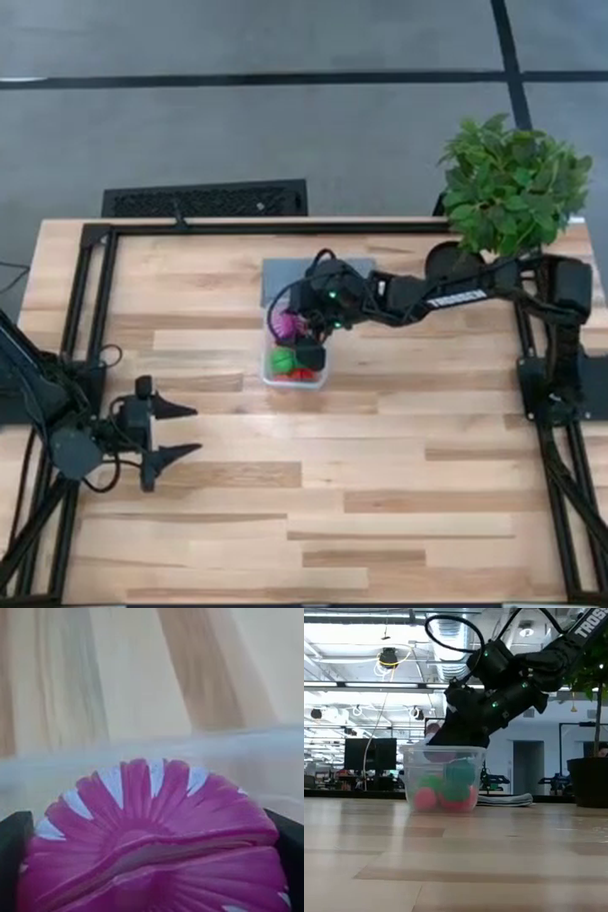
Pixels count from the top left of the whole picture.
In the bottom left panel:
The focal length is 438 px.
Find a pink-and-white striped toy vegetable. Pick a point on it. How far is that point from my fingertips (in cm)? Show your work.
Where the fingertips would meet: at (141, 826), depth ≈ 10.9 cm
Pink-and-white striped toy vegetable: at (153, 863), depth ≈ 6.7 cm
Forward = object depth - fingertip depth = 6.7 - 10.9 = -4.2 cm
Right of the fingertips ≈ -0.2 cm
Down from the fingertips ≈ -0.1 cm
Distance = √(forward² + right² + down²) = √((-4.2)² + (-0.2)² + (-0.1)²) = 4.2 cm
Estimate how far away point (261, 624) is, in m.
0.265
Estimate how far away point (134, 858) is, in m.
0.068
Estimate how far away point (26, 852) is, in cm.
9.3
